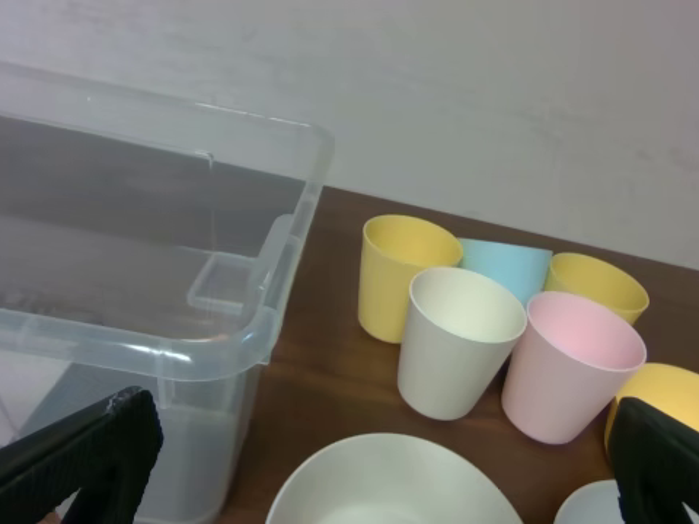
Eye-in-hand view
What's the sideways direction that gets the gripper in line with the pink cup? Right.
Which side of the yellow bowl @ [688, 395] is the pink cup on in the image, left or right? Left.
